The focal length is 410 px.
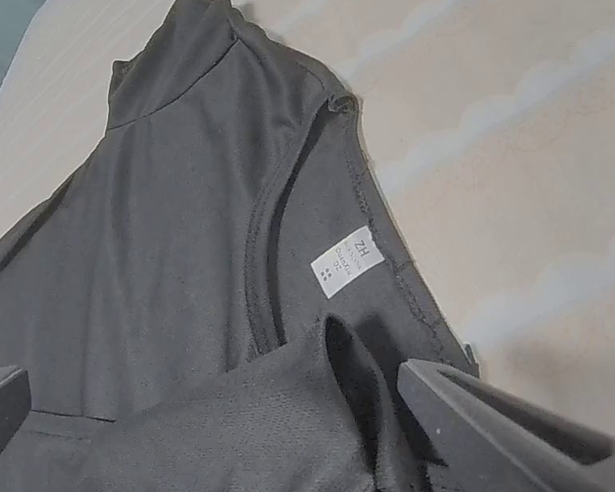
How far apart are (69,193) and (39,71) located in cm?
54.4

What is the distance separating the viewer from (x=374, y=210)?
18.9cm

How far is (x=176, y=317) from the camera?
0.746ft

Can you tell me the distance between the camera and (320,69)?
0.748 feet

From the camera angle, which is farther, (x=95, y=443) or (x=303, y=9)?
(x=303, y=9)

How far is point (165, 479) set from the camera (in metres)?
0.19

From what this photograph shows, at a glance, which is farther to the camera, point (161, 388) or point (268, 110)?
point (268, 110)

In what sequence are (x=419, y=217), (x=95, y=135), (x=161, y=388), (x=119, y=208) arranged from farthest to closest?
1. (x=95, y=135)
2. (x=119, y=208)
3. (x=161, y=388)
4. (x=419, y=217)

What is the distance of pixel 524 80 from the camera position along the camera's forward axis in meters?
0.17

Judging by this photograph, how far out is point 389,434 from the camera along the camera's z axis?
0.14m

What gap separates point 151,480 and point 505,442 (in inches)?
7.35

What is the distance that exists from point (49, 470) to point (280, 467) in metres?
0.19

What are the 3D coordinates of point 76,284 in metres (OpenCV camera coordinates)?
(-0.183, 0.037, 0.300)

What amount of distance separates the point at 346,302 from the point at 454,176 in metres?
0.07

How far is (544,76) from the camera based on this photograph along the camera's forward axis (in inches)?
6.41

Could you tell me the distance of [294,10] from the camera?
0.27 meters

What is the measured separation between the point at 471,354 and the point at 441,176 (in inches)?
2.91

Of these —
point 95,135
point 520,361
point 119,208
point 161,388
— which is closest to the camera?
point 520,361

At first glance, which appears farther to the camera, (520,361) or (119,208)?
(119,208)

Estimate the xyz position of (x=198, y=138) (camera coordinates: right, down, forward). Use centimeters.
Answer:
(-7.4, -7.3, 27.0)

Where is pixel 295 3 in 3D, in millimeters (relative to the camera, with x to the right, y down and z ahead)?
(-2, -174, 270)

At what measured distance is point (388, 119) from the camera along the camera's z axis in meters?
0.20

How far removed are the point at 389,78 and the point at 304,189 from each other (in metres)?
0.07
